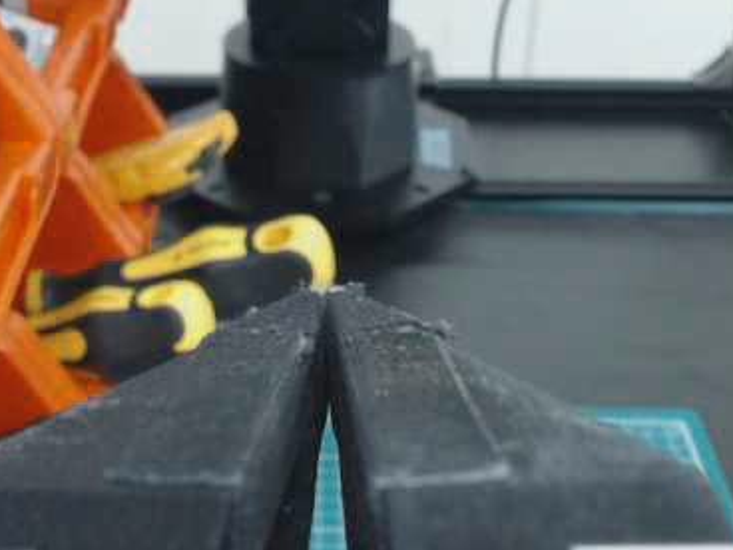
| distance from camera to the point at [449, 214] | 29.9 inches |
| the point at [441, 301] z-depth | 26.7 inches |
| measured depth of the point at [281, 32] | 27.7 inches |
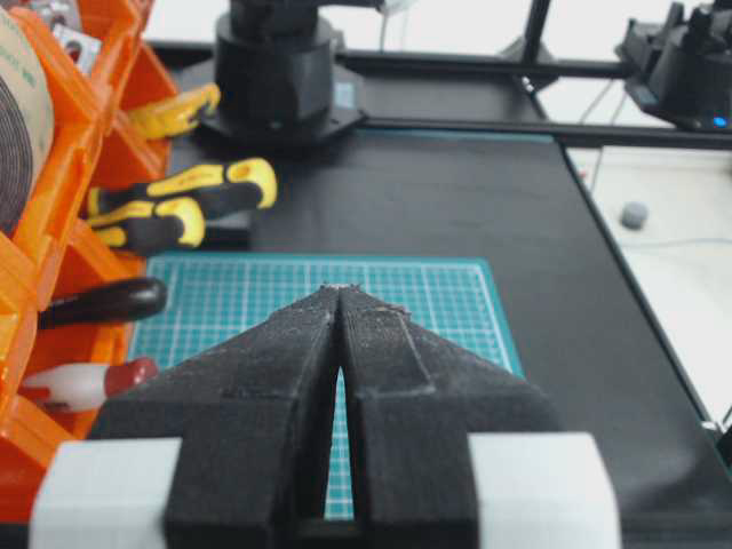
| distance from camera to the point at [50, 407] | 11.0 inches |
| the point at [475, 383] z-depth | 3.2 inches |
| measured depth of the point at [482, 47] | 70.3 inches |
